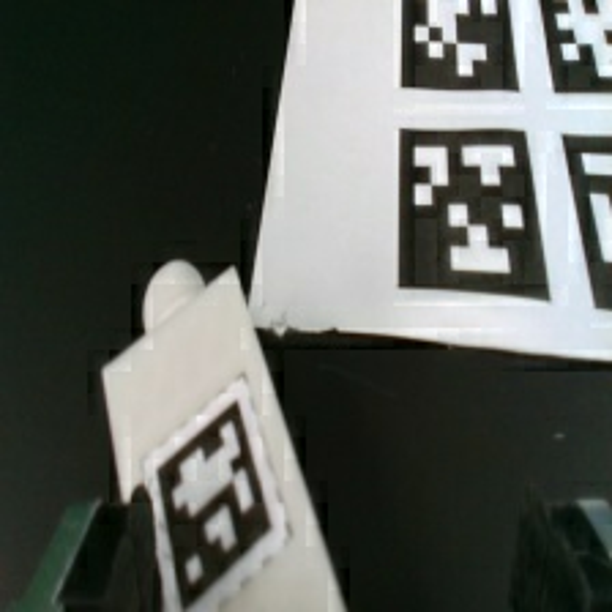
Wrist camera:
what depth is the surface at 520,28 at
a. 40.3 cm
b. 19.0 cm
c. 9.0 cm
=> b
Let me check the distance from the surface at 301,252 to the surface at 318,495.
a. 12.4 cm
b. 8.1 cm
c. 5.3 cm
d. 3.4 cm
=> c
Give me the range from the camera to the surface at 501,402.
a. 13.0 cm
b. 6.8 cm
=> a
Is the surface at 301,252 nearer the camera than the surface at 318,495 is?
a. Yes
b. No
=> b
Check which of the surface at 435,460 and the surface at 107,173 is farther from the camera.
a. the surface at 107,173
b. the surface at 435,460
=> a
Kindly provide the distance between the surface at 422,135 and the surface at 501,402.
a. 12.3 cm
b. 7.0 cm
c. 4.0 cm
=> b
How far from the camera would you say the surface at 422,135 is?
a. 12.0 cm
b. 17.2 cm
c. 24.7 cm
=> b
